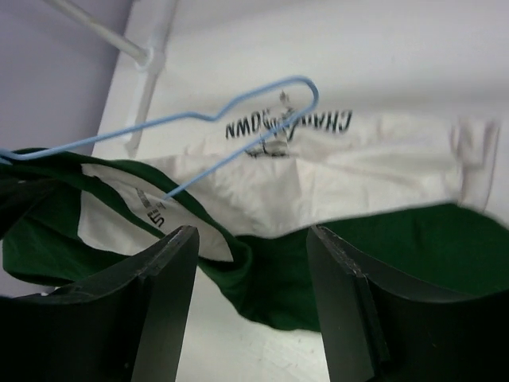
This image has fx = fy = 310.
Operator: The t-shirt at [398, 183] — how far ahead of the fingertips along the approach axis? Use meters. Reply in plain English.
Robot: 0.118 m ahead.
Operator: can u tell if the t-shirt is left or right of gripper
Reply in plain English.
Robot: Easy: right.
